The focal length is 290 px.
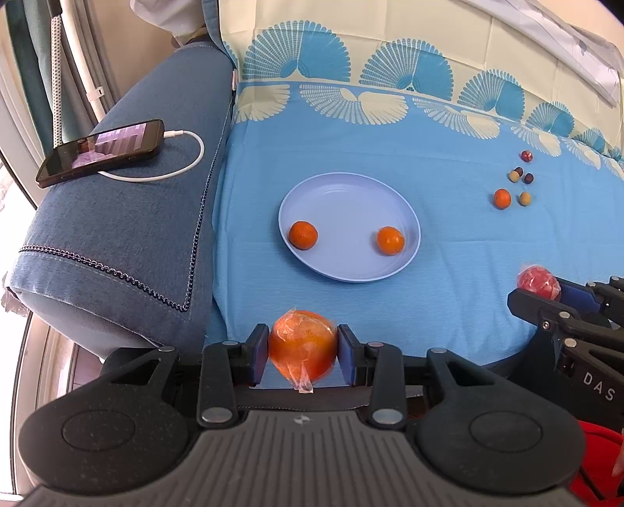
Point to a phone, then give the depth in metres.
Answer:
(103, 150), 0.254 metres

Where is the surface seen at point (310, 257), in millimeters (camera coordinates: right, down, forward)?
(7, -4, 385)

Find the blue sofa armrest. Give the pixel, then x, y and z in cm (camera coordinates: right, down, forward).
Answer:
(117,241), at (-17.0, -1.7, 22.4)

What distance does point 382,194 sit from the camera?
1.458 ft

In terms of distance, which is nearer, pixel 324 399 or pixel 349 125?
pixel 324 399

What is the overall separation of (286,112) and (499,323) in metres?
0.606

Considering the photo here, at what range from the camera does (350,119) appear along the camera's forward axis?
60.5 centimetres

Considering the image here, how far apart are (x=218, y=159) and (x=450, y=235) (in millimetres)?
413

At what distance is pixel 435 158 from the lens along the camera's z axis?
0.538 m

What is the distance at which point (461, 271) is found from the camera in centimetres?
38.3

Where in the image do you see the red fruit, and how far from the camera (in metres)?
(539,282), 0.147 metres

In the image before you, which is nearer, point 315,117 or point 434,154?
point 434,154

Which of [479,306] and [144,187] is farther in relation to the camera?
[479,306]

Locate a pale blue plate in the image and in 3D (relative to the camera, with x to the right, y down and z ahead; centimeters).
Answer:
[343,202], at (6.0, -8.9, 44.2)

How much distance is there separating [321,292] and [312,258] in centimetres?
4.9

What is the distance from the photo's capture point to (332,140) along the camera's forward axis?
557 millimetres

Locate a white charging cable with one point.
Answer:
[202, 148]

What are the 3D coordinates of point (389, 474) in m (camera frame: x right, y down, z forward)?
(0.016, 0.040, 0.042)

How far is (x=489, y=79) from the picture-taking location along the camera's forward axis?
0.606 metres

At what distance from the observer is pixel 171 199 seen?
291 millimetres

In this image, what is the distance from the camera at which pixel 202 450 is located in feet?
0.153

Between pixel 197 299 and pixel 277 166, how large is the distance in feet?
0.972
